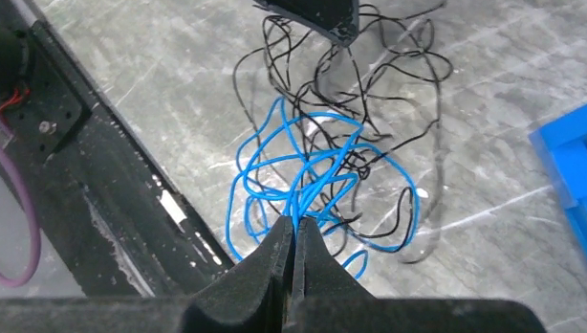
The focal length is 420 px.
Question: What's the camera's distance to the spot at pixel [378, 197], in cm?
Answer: 27.7 cm

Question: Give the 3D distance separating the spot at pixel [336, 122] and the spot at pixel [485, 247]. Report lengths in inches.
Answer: 5.0 in

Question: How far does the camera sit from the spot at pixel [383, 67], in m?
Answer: 0.282 m

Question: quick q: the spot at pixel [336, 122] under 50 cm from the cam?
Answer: yes

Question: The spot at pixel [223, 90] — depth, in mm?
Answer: 326 mm

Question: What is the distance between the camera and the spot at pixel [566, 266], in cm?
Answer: 23.5 cm

